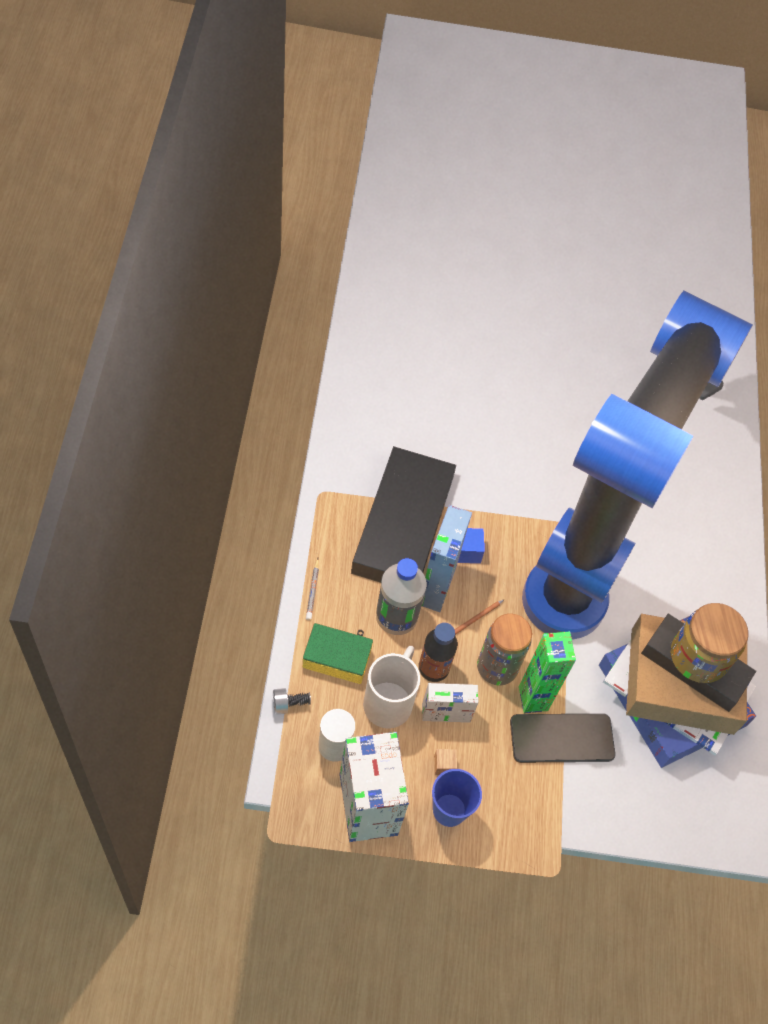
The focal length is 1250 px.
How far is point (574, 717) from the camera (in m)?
1.894
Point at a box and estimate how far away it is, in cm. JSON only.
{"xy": [403, 513], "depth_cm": 200.8}
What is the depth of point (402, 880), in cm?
257.8
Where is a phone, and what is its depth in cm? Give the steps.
Pixel: (562, 738)
Edges: (512, 738), (612, 737)
Size in the image = sqrt((612 - 512)^2 + (738 - 737)^2) = 100 px
True size: about 15.3 cm
Distance from the camera = focal length * true size / size in the image = 1250 * 15.3 / 100 = 191.2 cm
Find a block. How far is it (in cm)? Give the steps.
Pixel: (472, 546)
Edges: (469, 562), (478, 529)
Size in the image = sqrt((478 - 469)^2 + (562 - 529)^2) = 34 px
True size: about 5.5 cm
Distance from the camera = focal length * true size / size in the image = 1250 * 5.5 / 34 = 202.2 cm
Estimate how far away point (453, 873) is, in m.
2.595
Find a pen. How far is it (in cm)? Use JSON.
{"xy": [478, 616], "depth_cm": 196.6}
